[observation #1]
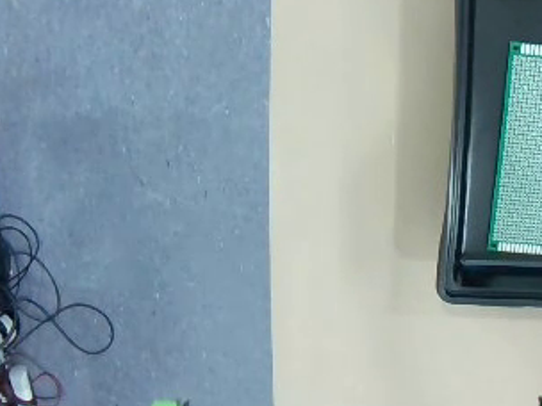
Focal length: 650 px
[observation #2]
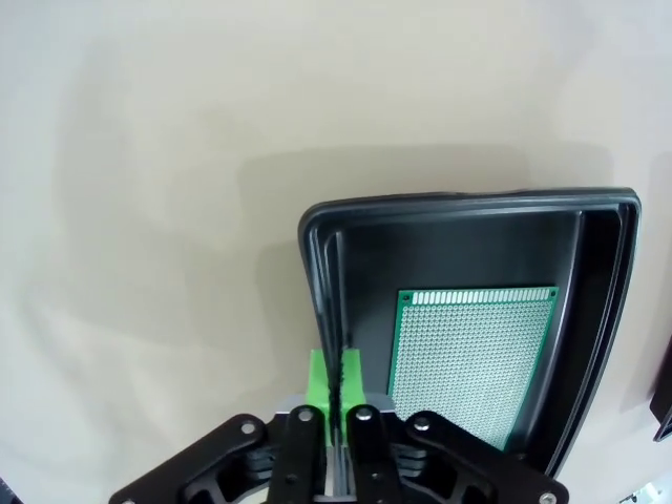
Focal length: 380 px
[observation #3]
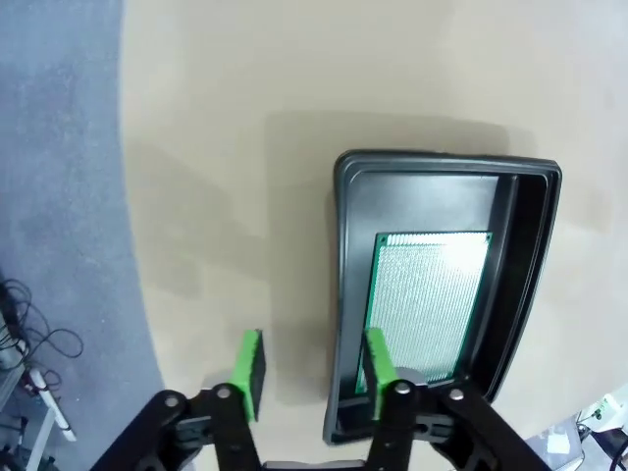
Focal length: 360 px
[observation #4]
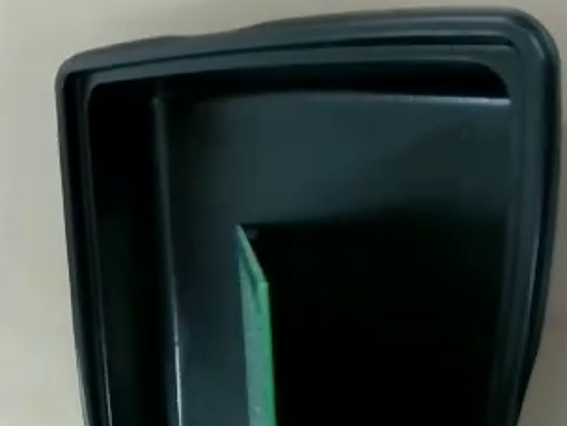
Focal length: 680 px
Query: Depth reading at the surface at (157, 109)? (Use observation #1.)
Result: 1.33 meters
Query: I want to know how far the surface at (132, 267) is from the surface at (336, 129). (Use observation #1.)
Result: 1.19 meters
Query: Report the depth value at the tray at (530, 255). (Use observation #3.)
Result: 0.19 meters
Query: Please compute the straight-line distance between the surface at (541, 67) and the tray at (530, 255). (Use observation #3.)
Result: 0.12 meters
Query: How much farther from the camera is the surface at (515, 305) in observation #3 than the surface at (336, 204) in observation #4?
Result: 0.04 meters
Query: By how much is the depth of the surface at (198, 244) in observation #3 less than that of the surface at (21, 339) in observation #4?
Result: 0.11 meters
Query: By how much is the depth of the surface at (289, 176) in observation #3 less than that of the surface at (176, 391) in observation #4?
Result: 0.05 meters
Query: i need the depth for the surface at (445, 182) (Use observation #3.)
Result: 0.19 meters
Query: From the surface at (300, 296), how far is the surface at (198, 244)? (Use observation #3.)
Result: 0.06 meters
